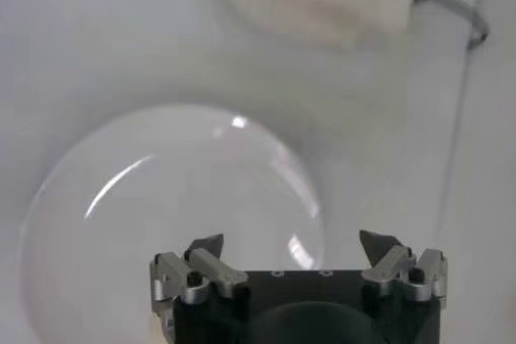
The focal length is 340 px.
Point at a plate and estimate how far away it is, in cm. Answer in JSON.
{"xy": [102, 234], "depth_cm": 34.7}
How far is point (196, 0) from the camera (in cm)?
38.1
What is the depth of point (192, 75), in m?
0.38
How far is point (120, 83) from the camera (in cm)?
35.6
